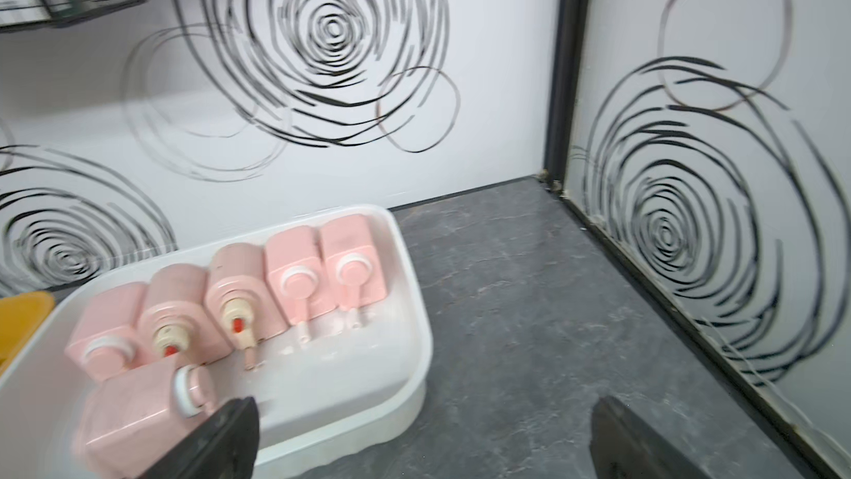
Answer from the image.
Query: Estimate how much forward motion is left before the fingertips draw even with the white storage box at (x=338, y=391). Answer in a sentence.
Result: In the pointing direction, the distance still to close between the jaws and the white storage box is 153 mm.
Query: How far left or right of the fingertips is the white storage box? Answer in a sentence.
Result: The side-to-side move that centers the gripper on the white storage box is 79 mm left.
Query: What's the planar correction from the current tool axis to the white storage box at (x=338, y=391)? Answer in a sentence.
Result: The alignment correction needed for the white storage box at (x=338, y=391) in the gripper frame is 79 mm left and 187 mm down.
